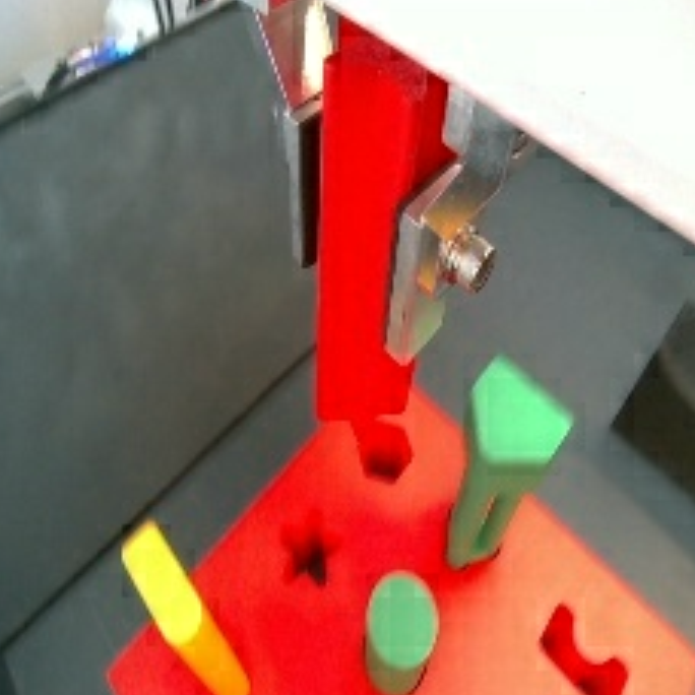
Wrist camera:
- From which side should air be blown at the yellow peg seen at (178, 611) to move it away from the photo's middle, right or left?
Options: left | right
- right
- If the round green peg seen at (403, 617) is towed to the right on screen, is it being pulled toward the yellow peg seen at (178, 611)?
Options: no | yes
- no
